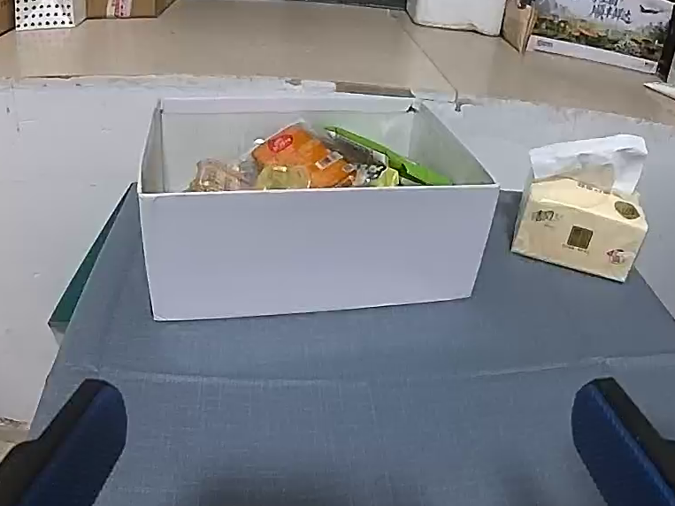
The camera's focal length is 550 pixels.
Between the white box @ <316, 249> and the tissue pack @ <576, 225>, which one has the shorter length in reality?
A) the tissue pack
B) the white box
A) the tissue pack
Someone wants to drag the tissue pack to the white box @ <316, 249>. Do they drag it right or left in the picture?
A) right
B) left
B) left
